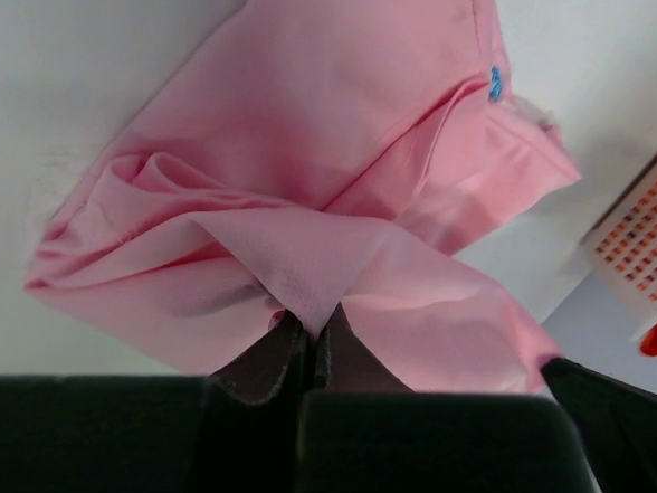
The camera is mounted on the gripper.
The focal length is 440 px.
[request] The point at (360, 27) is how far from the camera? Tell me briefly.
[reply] Looks like 14.7 centimeters.
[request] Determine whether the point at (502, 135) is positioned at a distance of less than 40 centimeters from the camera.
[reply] yes
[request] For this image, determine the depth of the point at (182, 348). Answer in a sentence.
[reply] The point at (182, 348) sits about 17.0 centimeters away.
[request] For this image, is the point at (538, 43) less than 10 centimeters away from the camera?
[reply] no
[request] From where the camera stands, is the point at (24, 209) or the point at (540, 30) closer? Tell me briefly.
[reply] Looks like the point at (24, 209).
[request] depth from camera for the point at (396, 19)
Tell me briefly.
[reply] Looks like 15.1 centimeters.
